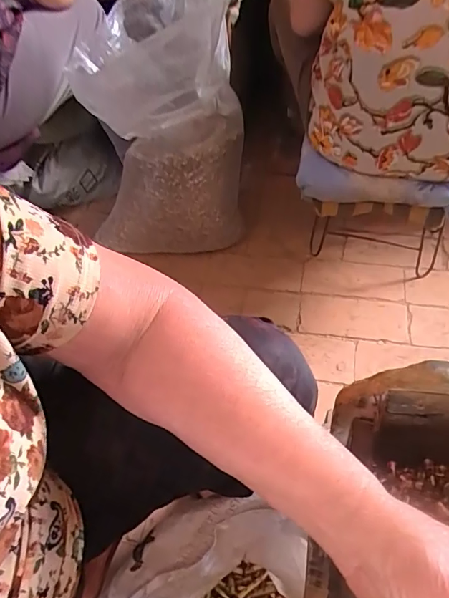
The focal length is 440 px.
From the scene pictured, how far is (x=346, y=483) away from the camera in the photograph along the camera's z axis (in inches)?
9.55

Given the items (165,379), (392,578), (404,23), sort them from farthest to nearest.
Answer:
(404,23) → (165,379) → (392,578)

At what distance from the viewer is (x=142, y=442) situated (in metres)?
0.367

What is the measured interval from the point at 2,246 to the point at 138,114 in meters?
0.775

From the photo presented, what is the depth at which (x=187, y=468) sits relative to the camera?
0.372m

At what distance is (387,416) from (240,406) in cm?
10.4

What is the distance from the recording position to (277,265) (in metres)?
1.129

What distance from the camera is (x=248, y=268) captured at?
1.153 m

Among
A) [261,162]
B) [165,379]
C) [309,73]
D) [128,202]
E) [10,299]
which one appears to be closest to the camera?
[10,299]

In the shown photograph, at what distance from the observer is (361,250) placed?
1.115 meters

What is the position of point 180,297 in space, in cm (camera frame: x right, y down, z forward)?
(-3.4, -0.1, 33.8)

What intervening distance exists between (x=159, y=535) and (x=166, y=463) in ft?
0.501

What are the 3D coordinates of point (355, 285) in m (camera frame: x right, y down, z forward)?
(0.318, -0.032, 1.064)

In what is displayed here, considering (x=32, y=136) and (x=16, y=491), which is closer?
(x=16, y=491)

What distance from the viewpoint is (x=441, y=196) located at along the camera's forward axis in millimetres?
833

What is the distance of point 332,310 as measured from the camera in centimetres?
102.3

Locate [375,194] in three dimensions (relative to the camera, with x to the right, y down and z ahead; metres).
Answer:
(0.294, -0.201, 0.859)

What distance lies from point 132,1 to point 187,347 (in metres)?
0.843

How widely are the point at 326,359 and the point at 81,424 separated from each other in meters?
0.664

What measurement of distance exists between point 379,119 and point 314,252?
0.402m

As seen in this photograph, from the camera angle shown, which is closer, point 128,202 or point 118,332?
point 118,332

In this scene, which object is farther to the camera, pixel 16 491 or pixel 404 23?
pixel 404 23

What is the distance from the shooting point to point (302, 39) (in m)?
0.830
